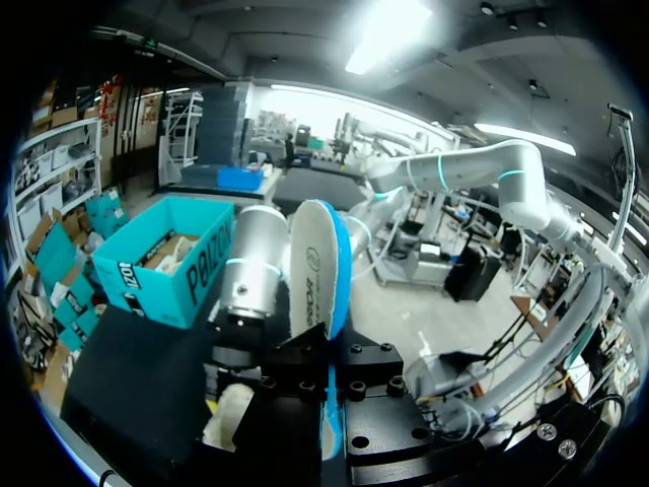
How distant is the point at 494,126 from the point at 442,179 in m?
4.34

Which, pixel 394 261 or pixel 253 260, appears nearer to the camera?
pixel 253 260

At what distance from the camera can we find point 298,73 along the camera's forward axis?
10.952 feet

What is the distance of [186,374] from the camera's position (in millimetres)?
289

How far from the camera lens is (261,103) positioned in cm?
384.8

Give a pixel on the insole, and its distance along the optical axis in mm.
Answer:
(315,275), 114 mm

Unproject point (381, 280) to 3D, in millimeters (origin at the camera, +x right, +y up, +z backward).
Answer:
(479, -293, -1962)

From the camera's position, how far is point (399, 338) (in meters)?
1.45

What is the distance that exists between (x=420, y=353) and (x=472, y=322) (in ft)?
2.97

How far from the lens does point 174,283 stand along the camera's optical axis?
32.7cm

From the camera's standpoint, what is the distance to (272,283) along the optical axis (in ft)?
1.15

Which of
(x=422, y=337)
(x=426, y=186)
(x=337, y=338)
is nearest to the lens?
(x=337, y=338)

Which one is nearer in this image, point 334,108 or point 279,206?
point 279,206

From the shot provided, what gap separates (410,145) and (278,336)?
1331mm

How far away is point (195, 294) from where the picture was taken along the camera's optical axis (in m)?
0.42

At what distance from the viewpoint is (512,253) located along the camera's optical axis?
107.12 inches

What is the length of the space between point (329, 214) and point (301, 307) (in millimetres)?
62

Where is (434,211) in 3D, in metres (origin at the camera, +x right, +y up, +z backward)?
(1.050, 0.382, -1.970)
